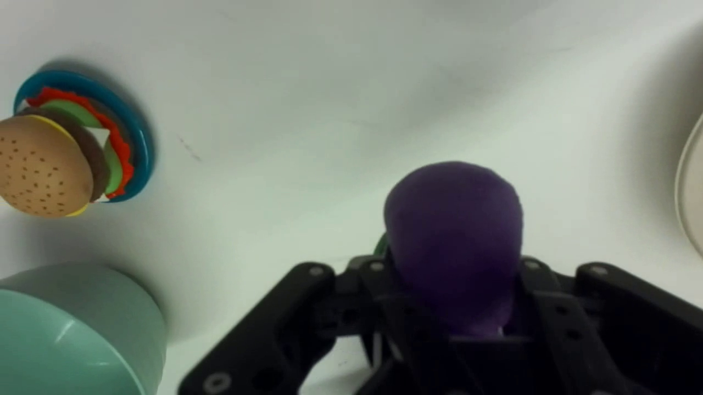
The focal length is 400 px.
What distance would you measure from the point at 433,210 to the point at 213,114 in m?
0.20

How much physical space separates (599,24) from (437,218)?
169mm

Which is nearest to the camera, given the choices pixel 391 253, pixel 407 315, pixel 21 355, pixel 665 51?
pixel 407 315

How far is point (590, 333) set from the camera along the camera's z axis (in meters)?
0.09

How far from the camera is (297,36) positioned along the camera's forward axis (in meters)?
0.24

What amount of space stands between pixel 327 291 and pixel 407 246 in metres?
0.03

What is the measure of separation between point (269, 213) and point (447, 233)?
197 millimetres

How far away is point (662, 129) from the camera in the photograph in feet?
0.78

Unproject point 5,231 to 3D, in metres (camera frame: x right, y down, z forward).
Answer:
(-0.303, 0.028, 0.351)

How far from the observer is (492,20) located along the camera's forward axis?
225 mm

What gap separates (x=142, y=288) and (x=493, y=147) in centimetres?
31.4

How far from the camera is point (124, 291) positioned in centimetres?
31.2

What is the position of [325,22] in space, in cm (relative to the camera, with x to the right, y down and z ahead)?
(-1.7, -10.5, 23.9)

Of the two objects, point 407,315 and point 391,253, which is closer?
point 407,315

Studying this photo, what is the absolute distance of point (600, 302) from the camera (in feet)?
0.38

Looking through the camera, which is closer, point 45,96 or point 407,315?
point 407,315

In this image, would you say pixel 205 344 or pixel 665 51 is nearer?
pixel 665 51

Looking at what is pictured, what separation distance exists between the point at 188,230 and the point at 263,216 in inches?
2.65

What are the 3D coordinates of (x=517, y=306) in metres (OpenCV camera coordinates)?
(0.050, 0.033, 0.124)

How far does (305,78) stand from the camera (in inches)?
10.07

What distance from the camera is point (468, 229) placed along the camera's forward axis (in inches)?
5.16

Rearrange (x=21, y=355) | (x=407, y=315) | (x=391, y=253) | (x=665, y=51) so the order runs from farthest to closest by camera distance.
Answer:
(x=21, y=355)
(x=665, y=51)
(x=391, y=253)
(x=407, y=315)

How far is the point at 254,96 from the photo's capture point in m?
0.27
